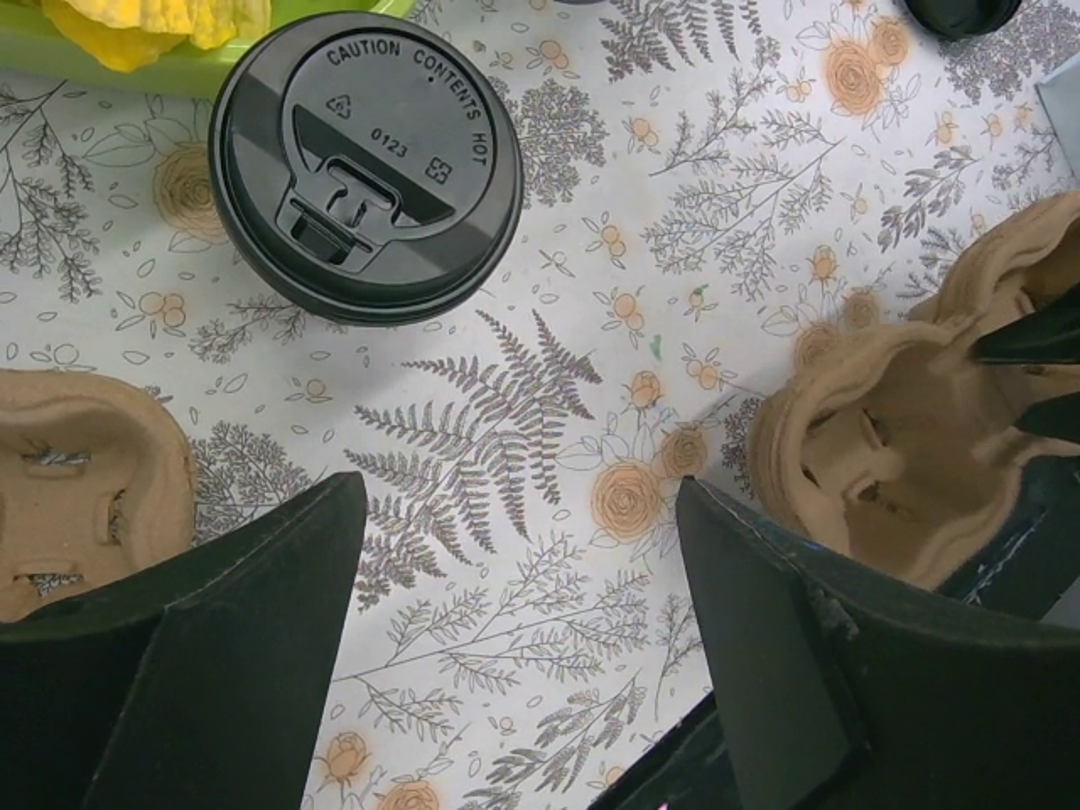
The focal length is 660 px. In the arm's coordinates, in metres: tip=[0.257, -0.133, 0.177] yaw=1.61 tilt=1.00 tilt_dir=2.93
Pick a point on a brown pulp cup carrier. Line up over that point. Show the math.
Brown pulp cup carrier: pixel (95, 459)
Going straight down, the gripper lands at: (401, 475)
Offset right in the image ≈ -0.119 m
Offset up in the image ≈ 0.006 m
Image right, in the arm's axes = (cos(yaw), sin(yaw)) = (cos(1.61), sin(1.61)) = (-0.039, 0.999)
Image up, in the arm's axes = (-sin(yaw), cos(yaw)) = (-0.999, -0.039)
Move = offset right × image right + offset up × image up = -0.119 × (-0.039, 0.999) + 0.006 × (-0.999, -0.039) = (-0.001, -0.119) m
Goal = tip + move = (0.257, -0.133) + (-0.001, -0.119) = (0.256, -0.252) m
Distance to move = √((-0.001)² + (-0.119)²) = 0.119 m
Lined up to begin with (within 0.02 m)? 0.119 ≥ 0.02, so no
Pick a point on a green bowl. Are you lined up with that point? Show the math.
Green bowl: pixel (31, 46)
Going straight down, the gripper lands at: (401, 475)
Offset right in the image ≈ -0.127 m
Offset up in the image ≈ 0.132 m
Image right, in the arm's axes = (cos(yaw), sin(yaw)) = (cos(1.61), sin(1.61)) = (-0.039, 0.999)
Image up, in the arm's axes = (-sin(yaw), cos(yaw)) = (-0.999, -0.039)
Move = offset right × image right + offset up × image up = -0.127 × (-0.039, 0.999) + 0.132 × (-0.999, -0.039) = (-0.127, -0.132) m
Goal = tip + move = (0.257, -0.133) + (-0.127, -0.132) = (0.130, -0.265) m
Distance to move = √((-0.127)² + (-0.132)²) = 0.183 m
Lined up (within 0.02 m)? 0.183 ≥ 0.02, so no
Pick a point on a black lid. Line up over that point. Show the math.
Black lid: pixel (365, 156)
Going straight down, the gripper lands at: (401, 475)
Offset right in the image ≈ -0.032 m
Offset up in the image ≈ 0.089 m
Image right, in the arm's axes = (cos(yaw), sin(yaw)) = (cos(1.61), sin(1.61)) = (-0.039, 0.999)
Image up, in the arm's axes = (-sin(yaw), cos(yaw)) = (-0.999, -0.039)
Move = offset right × image right + offset up × image up = -0.032 × (-0.039, 0.999) + 0.089 × (-0.999, -0.039) = (-0.088, -0.035) m
Goal = tip + move = (0.257, -0.133) + (-0.088, -0.035) = (0.169, -0.168) m
Distance to move = √((-0.088)² + (-0.035)²) = 0.095 m
Lined up to begin with (within 0.02 m)? 0.095 ≥ 0.02, so no
